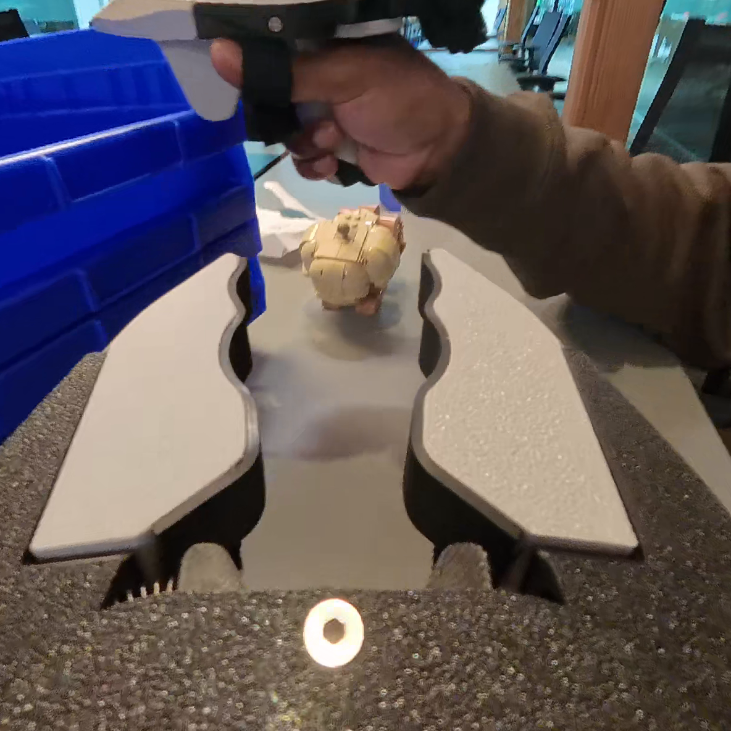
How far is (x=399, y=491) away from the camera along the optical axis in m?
0.282

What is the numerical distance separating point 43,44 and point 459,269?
38.1 cm

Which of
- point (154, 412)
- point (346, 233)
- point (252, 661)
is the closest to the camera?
point (252, 661)

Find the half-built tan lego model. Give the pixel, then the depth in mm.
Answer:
[352, 256], 365 mm

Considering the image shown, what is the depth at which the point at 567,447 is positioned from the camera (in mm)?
78

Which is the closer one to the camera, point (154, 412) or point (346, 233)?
point (154, 412)

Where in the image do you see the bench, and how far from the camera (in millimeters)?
(326,400), 337 millimeters

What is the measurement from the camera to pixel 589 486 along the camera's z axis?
73mm

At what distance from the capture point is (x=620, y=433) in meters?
0.080

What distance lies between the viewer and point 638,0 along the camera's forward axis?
126.1 cm

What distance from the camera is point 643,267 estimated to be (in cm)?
33.5

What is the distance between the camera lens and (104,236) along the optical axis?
8.74 inches

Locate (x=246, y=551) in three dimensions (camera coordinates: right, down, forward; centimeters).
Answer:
(-5.8, 8.6, 25.3)

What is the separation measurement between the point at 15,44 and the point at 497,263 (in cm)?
44.9

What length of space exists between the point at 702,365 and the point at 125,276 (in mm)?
401

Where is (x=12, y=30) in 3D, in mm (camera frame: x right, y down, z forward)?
(-1977, -1876, 2424)

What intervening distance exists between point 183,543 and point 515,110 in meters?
0.288

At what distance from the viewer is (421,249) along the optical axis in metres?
0.526
